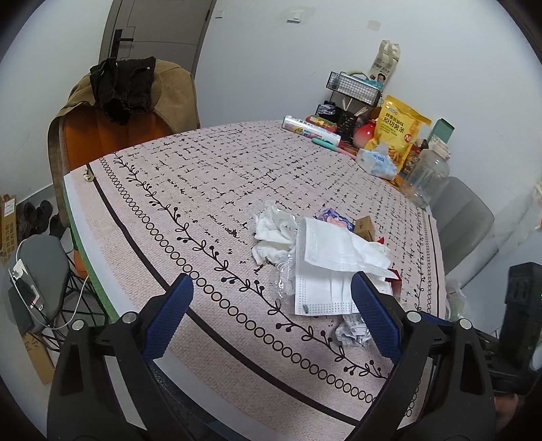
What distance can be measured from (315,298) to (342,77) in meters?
1.007

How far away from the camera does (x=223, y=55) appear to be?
121.6 cm

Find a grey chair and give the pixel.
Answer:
(464,224)

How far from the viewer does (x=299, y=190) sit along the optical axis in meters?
0.382

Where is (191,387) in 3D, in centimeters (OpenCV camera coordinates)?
(-6.3, 13.6, 11.7)

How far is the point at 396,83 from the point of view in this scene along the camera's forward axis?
0.750m

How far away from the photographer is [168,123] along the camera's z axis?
1.762 feet

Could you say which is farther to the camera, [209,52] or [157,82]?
[209,52]

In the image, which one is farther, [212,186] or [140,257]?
[212,186]

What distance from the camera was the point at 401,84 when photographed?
0.738m

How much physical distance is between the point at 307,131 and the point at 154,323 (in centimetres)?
68.1

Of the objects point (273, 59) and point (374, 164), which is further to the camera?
point (273, 59)

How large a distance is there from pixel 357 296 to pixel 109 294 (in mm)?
210

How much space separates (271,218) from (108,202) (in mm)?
228

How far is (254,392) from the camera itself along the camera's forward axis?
0.418 ft

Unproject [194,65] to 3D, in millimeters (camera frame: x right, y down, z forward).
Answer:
(-659, -1317, 1375)

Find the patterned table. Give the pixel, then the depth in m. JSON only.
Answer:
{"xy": [203, 190], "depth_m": 0.302}

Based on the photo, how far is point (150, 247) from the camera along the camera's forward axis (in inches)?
8.01

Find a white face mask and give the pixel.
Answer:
(325, 271)

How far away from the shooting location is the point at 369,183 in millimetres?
536
